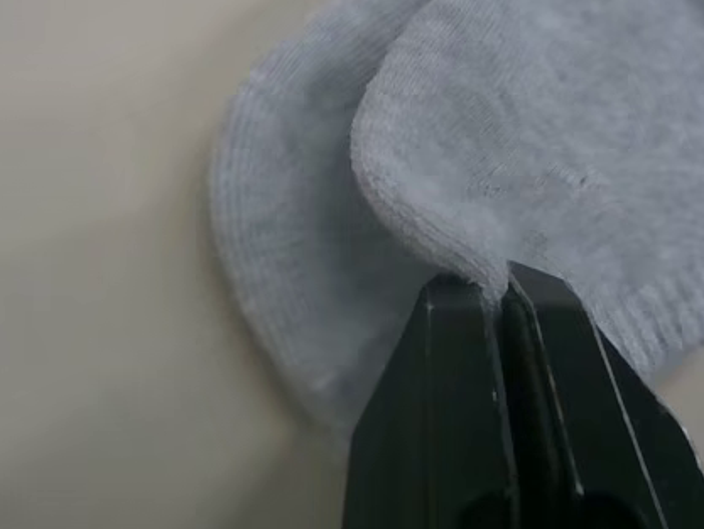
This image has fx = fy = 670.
The camera's distance to the spot at [12, 291] comes out to 3.4 inches.
The depth at the spot at [438, 299] is 3.0 inches.
Depth comparison of the spot at [90, 212] and the spot at [460, 431]: the farther is the spot at [90, 212].
Seen from the camera, the spot at [267, 413] lies at a depth of 3.7 inches.
The spot at [44, 460] has a depth from the camera of 3.4 inches.
From the look of it, the spot at [355, 381] is 3.6 inches from the camera.
